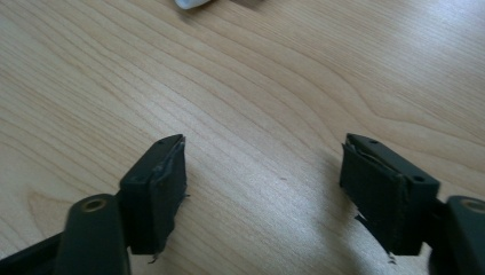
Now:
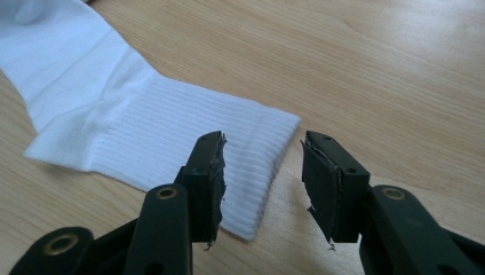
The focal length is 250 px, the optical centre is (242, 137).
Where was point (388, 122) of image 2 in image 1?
[463, 84]
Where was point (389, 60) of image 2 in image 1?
[463, 23]
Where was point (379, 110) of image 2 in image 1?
[453, 71]
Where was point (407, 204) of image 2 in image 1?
on the gripper
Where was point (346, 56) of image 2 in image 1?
[415, 15]
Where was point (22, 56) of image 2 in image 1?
out of view
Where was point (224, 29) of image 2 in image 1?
out of view
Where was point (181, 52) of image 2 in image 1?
out of view
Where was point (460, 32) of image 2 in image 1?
out of view
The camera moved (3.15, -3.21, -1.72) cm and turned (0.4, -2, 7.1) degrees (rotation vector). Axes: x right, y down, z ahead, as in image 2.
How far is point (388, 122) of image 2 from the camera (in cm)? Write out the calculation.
Same point in image 1: (463, 84)
Lens distortion: small
With the camera's turn undone = (463, 84) rotated by (-0.4, 2, -7.1) degrees = (470, 56)
Shift in x = 470 - 388 = 82 px
Pixels from centre = 470 - 242 = 228 px
Depth = (focal length * move right - pixels from centre * move ahead) / shift = (250 * 3.15 - 228 * (-1.72)) / 82 = (787.5 - (-392.16)) / 82 = 1179.66 / 82 = 14.4 cm
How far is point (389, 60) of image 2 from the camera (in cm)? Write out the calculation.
Same point in image 1: (463, 23)
Lens distortion: small
With the camera's turn undone = (463, 23) rotated by (-0.4, 2, -7.1) degrees = (462, -6)
Shift in x = 462 - 389 = 73 px
Pixels from centre = 462 - 242 = 220 px
Depth = (focal length * move right - pixels from centre * move ahead) / shift = (250 * 3.15 - 220 * (-1.72)) / 73 = (787.5 - (-378.4)) / 73 = 1165.9 / 73 = 16.0 cm
